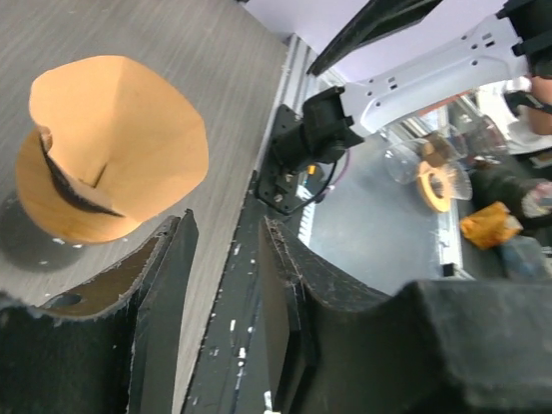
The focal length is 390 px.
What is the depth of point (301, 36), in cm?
81.2
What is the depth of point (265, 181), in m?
0.58
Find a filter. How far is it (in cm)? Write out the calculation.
Position in the image: (118, 139)
Edges: (19, 149), (208, 149)
Span in pixels = 208 − 19 = 189 px
True span ≈ 12.5 cm
Distance = focal length × true span / span in pixels = 390 × 12.5 / 189 = 25.8 cm
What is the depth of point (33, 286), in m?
0.36
